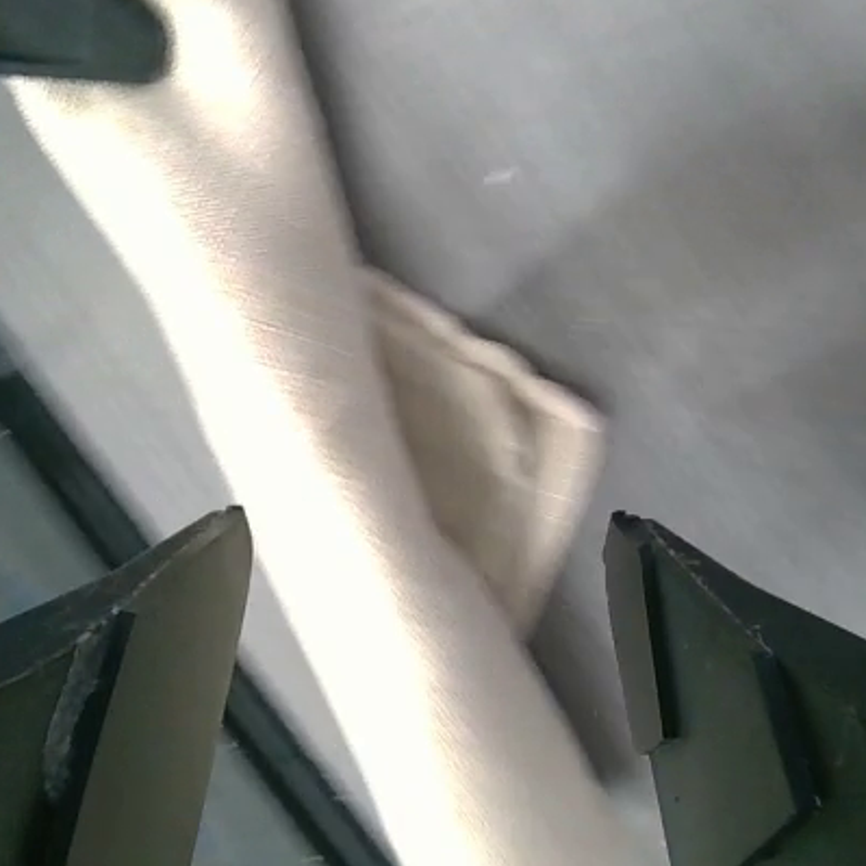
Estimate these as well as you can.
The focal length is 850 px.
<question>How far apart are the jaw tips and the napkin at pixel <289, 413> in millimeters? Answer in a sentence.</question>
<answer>That's about 48 mm.</answer>
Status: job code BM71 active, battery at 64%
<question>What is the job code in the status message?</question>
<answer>BM71</answer>
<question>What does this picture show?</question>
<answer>It shows a pale folded cloth on a grey surface, seen between the dark fingers of a gripper.</answer>
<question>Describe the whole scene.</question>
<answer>A pale cream or white piece of cloth lies in a long folded strip across a grey surface, with a corner sticking out to one side. Two dark gripper fingers reach in from the lower left and lower right, and another dark object pokes in at the top left. The view is somewhat blurry, and bright light falls on the cloth.</answer>
